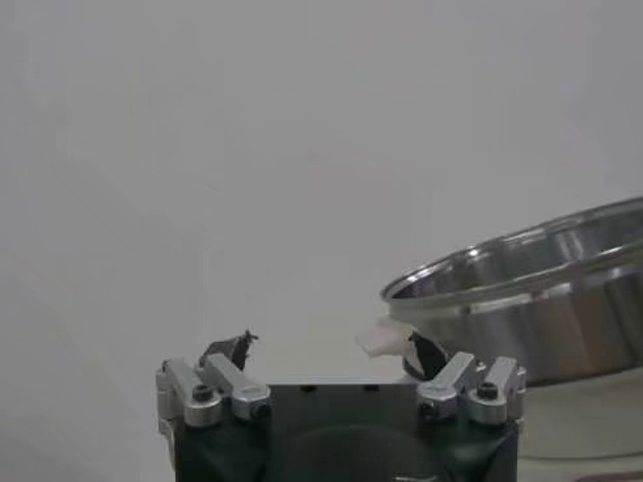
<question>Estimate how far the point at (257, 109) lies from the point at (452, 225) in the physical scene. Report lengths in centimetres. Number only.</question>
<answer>34.8</answer>
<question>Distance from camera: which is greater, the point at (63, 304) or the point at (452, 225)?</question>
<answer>point at (452, 225)</answer>
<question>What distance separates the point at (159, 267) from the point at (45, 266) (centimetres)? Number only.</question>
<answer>14.5</answer>
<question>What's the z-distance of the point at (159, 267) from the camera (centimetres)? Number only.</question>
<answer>57.4</answer>
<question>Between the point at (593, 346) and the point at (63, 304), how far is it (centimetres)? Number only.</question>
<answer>58.3</answer>
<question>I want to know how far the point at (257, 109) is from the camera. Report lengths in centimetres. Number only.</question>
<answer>60.3</answer>
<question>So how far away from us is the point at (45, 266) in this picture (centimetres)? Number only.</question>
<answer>55.0</answer>
